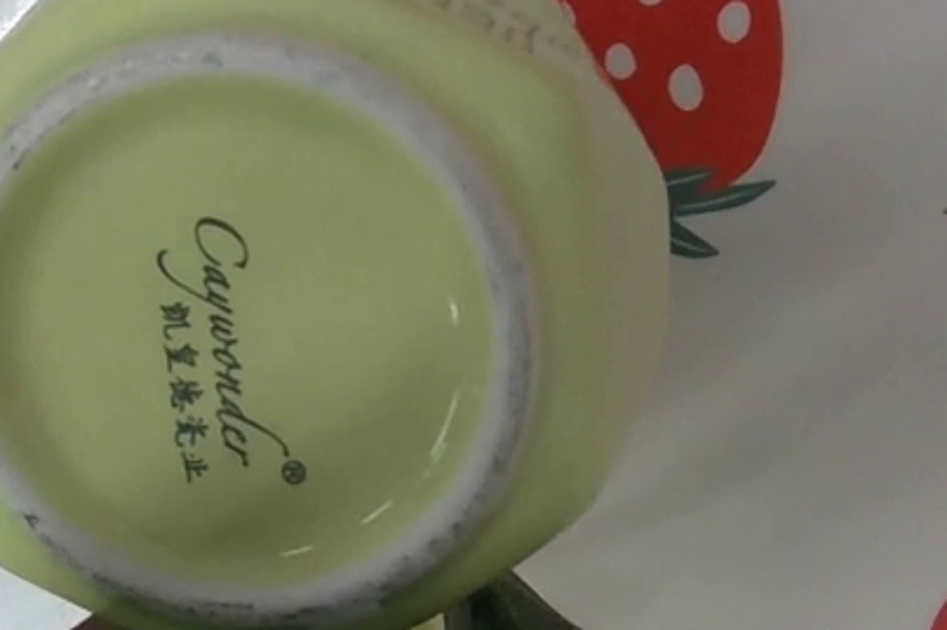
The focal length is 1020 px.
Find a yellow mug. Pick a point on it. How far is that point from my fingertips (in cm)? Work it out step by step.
Where the fingertips would meet: pixel (324, 557), depth: about 15.0 cm
Yellow mug: pixel (276, 198), depth: about 7.5 cm
Ahead = object depth - fingertip depth = 7.5 - 15.0 = -7.5 cm
Right of the fingertips: about -0.3 cm
Down from the fingertips: about -3.5 cm
Straight-line distance = sqrt(ahead^2 + right^2 + down^2) = sqrt((-7.5)^2 + (-0.3)^2 + (-3.5)^2) = 8.3 cm
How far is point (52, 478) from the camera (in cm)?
8.5
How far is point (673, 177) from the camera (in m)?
0.175
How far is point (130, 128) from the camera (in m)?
0.074
